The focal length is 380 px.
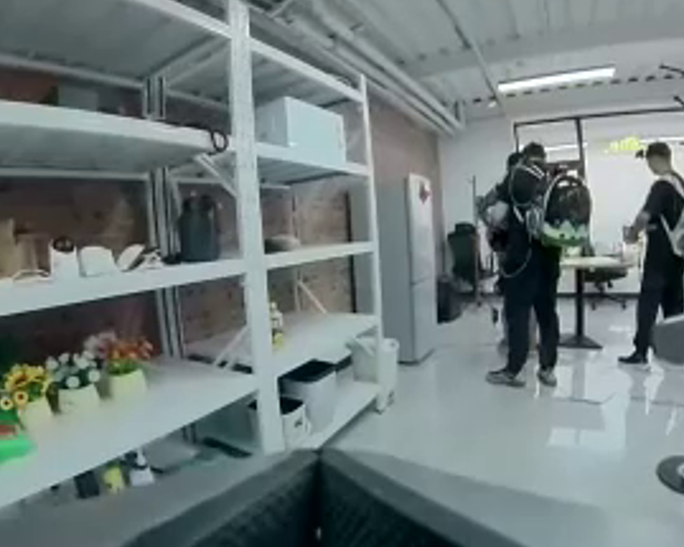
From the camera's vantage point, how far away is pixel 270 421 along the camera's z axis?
1.34 metres

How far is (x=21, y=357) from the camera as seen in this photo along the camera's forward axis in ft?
3.00

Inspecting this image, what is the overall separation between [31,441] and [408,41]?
391.7cm

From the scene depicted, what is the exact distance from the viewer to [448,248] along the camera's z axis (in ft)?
17.61

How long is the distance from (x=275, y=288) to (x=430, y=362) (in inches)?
57.17

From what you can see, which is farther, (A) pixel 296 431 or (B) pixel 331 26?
(B) pixel 331 26

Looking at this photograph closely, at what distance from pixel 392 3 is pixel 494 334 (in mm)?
3077

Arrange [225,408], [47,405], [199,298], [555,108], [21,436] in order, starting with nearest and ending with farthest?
[21,436] → [47,405] → [225,408] → [199,298] → [555,108]

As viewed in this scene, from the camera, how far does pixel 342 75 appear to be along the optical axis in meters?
3.10

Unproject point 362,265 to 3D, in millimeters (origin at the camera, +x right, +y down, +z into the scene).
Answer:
(164, -61, 3092)

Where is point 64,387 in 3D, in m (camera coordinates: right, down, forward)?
(-0.808, 0.340, 0.946)

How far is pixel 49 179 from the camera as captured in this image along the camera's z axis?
1.19 meters

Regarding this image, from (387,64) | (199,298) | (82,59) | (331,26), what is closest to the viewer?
(82,59)

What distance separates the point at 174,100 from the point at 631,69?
5.14 meters

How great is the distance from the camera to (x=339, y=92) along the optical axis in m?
1.85

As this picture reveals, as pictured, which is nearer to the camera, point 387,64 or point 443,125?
point 387,64

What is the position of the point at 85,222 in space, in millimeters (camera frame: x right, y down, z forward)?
(-1015, -204, 1335)

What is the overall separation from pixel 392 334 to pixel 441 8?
2.66m

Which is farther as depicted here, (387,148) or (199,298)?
(387,148)

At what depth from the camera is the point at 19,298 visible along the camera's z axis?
25.77 inches

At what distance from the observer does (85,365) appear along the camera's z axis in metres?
0.96

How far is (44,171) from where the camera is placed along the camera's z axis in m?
1.12

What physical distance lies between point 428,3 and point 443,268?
3494mm
